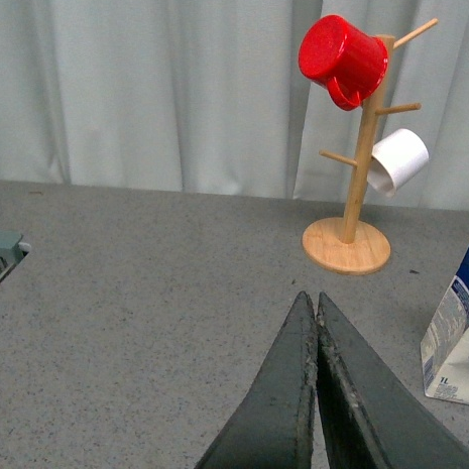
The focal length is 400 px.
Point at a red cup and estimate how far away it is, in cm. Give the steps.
Location: (341, 57)
Edges: (311, 27), (375, 88)
Span in the image = √((375 − 311)² + (88 − 27)²) = 88 px
Actual span ≈ 9.2 cm
Depth = focal length × actual span / span in the image = 400 × 9.2 / 88 = 41.8 cm
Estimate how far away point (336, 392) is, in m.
0.075
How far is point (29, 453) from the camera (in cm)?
33.4
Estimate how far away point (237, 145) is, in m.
0.670
